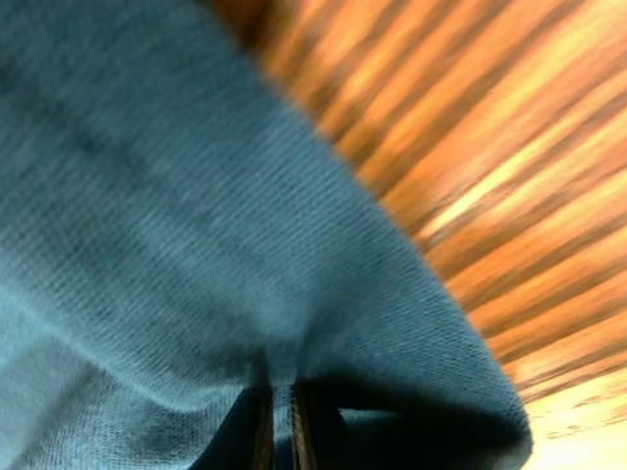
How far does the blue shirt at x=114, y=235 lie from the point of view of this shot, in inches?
2.7 in
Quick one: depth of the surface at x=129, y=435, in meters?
0.110 m
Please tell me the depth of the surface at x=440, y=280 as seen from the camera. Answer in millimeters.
69 mm
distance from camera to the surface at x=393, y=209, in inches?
2.4 in
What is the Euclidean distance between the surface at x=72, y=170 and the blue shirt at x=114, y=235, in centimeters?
1.2 cm
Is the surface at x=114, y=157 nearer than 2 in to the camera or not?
nope
